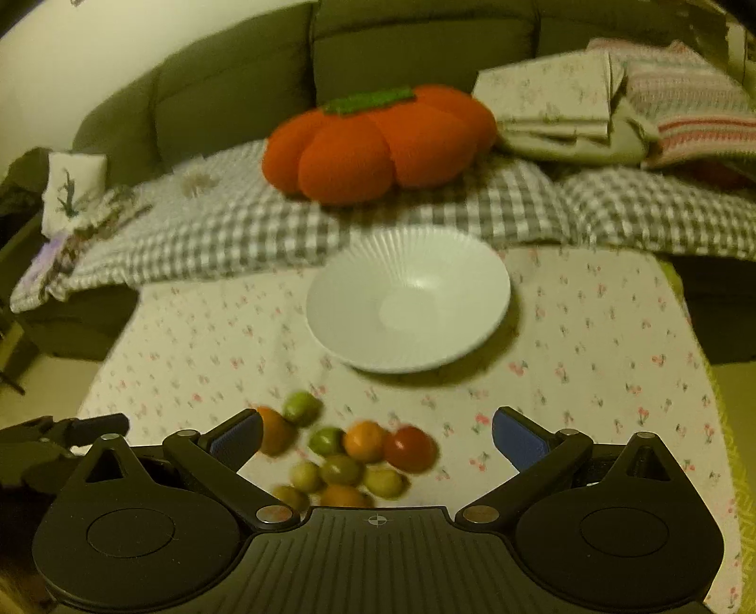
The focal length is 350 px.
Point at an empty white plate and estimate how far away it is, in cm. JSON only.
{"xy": [408, 297], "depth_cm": 39.6}
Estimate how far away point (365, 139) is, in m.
0.40
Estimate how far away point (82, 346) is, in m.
0.83
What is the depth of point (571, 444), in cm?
7.9
